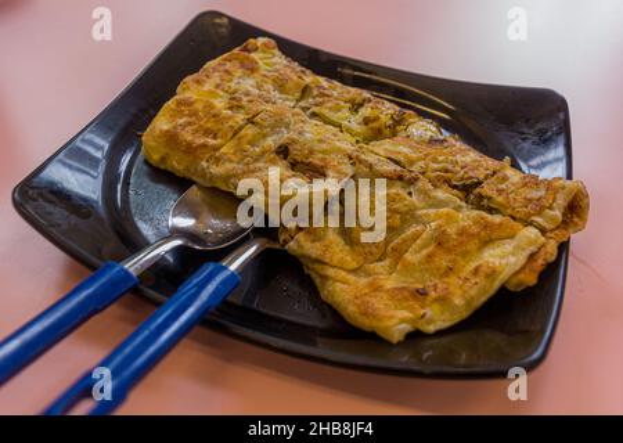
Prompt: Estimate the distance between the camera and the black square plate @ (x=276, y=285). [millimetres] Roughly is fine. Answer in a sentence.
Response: In this image, the depth of the black square plate @ (x=276, y=285) is roughly 457 millimeters.

